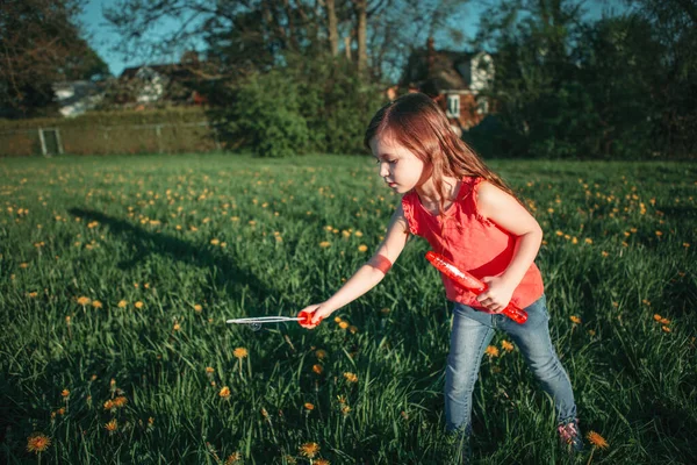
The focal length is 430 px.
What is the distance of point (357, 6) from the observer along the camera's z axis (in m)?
20.8

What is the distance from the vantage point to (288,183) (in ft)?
24.5

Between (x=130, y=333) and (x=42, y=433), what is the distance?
727mm

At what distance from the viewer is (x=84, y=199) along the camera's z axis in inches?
239

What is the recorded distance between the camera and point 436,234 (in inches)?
61.4

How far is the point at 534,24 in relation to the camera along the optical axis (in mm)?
16516

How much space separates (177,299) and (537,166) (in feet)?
32.2

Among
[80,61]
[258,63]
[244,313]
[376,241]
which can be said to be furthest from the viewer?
[258,63]

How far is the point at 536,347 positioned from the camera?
1496mm

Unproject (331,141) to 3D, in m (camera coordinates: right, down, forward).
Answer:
(-0.74, -3.98, 18.64)

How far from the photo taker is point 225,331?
216cm

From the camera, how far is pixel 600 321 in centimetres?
221

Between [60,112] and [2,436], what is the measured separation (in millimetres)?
43266

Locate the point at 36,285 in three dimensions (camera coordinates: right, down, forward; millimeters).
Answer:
(-2028, 344, 2775)

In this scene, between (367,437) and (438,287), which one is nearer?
(367,437)

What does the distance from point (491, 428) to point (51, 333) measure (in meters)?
2.15

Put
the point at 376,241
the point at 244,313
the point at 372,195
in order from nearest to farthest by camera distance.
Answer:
the point at 244,313 → the point at 376,241 → the point at 372,195

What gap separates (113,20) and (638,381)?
23.9 m

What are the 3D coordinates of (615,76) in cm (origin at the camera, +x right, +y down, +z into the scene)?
(841, -493, 1347)

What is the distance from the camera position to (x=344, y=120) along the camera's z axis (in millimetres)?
18562

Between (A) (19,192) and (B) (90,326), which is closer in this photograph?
(B) (90,326)

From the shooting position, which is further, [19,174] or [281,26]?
[281,26]

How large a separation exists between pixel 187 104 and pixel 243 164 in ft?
52.2
